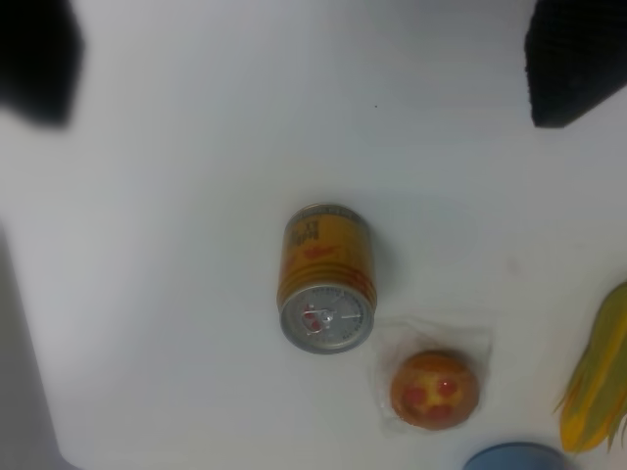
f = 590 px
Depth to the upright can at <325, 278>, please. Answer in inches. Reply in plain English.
14.1 inches from the camera.
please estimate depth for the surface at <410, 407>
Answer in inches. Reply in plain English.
Its depth is about 19.5 inches.
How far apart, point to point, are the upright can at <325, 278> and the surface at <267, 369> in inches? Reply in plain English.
roughly 7.7 inches
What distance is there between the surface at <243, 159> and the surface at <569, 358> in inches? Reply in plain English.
12.8 inches or so.
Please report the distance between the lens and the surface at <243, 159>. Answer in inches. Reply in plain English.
It's roughly 16.0 inches from the lens.
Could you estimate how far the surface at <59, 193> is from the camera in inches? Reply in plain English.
16.7 inches from the camera.
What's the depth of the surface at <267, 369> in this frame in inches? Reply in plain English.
20.6 inches.
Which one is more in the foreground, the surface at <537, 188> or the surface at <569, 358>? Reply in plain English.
Pretty sure it's the surface at <537, 188>.
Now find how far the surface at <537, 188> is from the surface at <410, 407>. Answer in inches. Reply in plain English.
That's roughly 8.2 inches.
